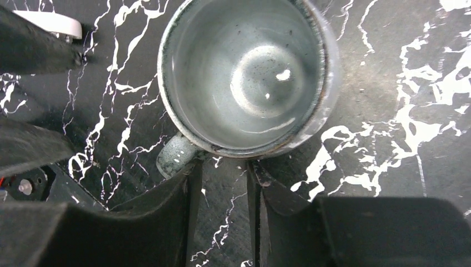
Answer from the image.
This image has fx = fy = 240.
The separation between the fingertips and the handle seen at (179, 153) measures 30 millimetres.
